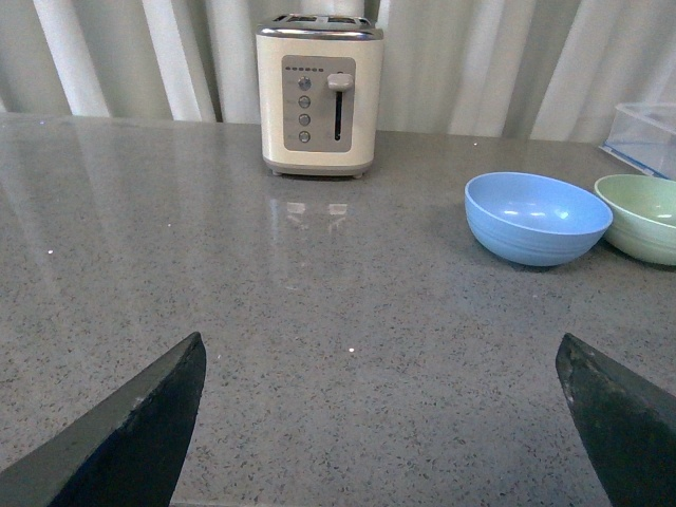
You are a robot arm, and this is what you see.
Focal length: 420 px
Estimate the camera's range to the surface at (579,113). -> It's 753 millimeters away.
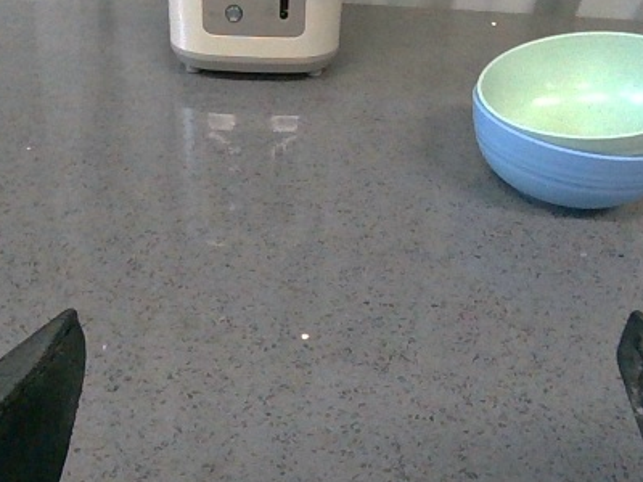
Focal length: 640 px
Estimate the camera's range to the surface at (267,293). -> It's 333 millimeters away.
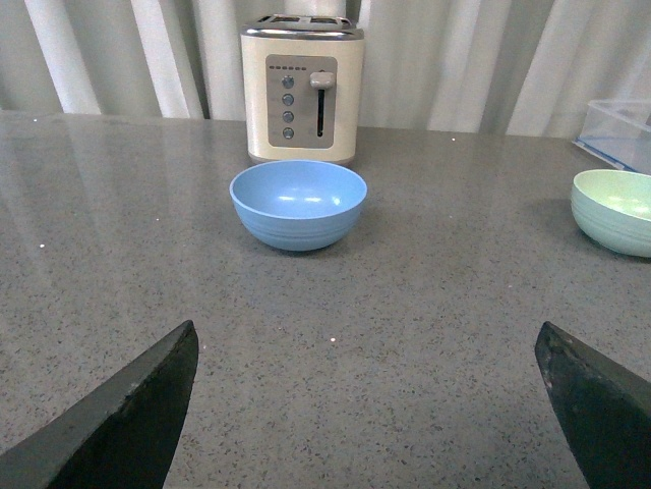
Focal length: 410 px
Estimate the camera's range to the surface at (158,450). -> It's 81 millimeters away.
